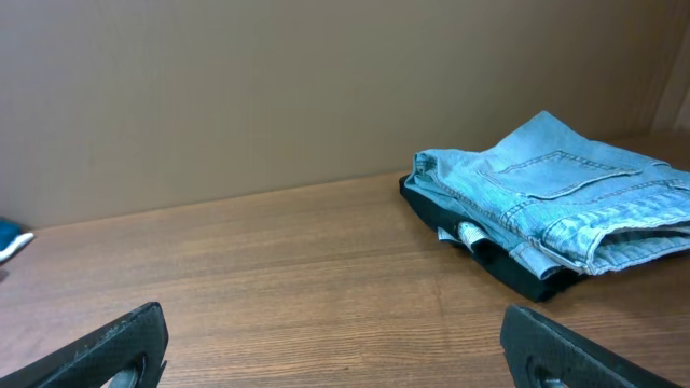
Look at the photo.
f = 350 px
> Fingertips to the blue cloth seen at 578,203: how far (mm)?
309
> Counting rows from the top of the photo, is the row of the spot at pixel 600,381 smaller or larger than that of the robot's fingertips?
larger
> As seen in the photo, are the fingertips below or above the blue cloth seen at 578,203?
below
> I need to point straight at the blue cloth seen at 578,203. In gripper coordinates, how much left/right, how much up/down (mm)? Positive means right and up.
(214, -68)
